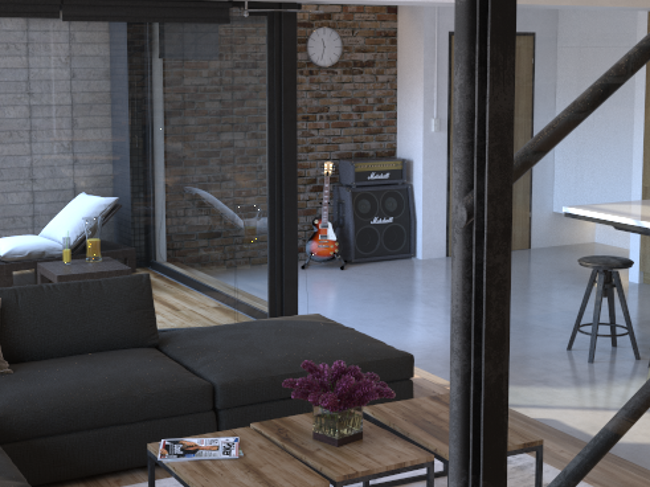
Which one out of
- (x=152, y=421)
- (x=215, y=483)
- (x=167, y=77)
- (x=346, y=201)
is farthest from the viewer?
(x=346, y=201)

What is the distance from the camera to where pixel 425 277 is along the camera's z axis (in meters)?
10.2

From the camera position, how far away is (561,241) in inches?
41.9

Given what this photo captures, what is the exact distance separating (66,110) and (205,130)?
83 centimetres

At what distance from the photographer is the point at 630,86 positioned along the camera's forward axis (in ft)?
3.53

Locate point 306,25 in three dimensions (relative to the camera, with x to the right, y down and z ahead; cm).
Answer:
(-17, -198, 1062)

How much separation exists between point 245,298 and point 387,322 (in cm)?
148

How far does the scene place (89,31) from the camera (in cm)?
698

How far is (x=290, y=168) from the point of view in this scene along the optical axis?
7.31 metres

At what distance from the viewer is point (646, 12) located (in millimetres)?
1073

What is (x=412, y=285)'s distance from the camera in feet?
32.3

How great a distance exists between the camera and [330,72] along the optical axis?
1081cm

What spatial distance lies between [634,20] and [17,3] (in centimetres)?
571

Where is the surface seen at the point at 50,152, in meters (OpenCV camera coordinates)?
(-1.63, -0.54, 7.05)

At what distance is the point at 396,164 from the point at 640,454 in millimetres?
9826

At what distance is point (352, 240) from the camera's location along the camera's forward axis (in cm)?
1073

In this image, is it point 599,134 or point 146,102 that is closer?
point 599,134

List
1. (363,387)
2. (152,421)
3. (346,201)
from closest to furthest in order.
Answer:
(363,387) → (152,421) → (346,201)

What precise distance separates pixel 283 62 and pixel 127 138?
41.5 inches

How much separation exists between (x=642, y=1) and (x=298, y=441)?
339 centimetres

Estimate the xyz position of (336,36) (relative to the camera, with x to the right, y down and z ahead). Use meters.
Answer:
(0.11, -1.91, 10.74)

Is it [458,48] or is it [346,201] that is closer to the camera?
[458,48]

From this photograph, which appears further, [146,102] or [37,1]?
[146,102]
